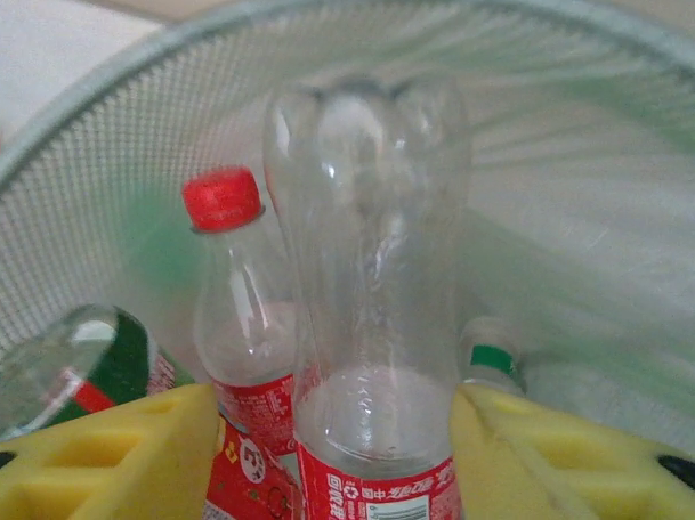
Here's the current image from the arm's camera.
If paper is unrolled rightward across the image from beyond both, which of the upturned bottle at pixel (364, 257) or the red-capped bottle at pixel (234, 281) vanishes under it first?
Answer:
The red-capped bottle
Suppose the camera were aimed squarely at the red-capped bottle at pixel (234, 281). Which way, left or right, should it pan to center the upturned bottle at pixel (364, 257)?
Answer:
Right
